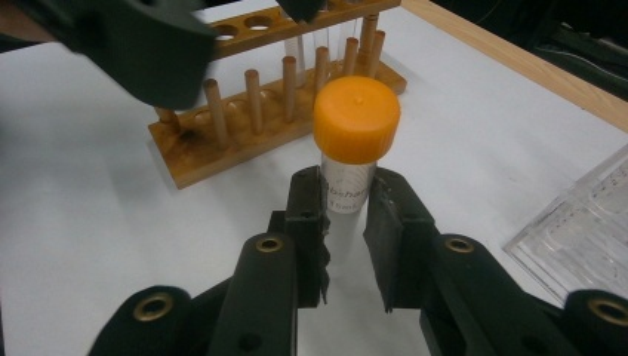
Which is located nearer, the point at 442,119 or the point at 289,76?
the point at 289,76

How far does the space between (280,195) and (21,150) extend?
0.221 metres

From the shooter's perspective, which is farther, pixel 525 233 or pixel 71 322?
pixel 525 233

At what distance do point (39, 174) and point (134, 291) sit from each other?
0.137 meters

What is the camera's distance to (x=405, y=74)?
358 millimetres

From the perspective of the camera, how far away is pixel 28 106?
29.9 centimetres

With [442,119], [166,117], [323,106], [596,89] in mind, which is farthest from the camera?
[596,89]

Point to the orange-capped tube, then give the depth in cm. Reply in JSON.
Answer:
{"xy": [348, 181], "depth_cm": 7.8}

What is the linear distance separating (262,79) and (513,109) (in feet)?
0.860

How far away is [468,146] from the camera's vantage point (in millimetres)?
291

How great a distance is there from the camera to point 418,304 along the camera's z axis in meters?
0.081

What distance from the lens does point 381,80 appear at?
1.055 ft

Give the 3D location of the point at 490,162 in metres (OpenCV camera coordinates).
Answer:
(0.155, -0.013, 0.280)

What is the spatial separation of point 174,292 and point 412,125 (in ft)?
0.928

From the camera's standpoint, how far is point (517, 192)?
0.856 feet

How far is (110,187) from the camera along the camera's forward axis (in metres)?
0.246

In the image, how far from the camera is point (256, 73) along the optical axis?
0.223 m

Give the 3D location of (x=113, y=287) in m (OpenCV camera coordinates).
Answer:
(-0.125, 0.068, 0.199)
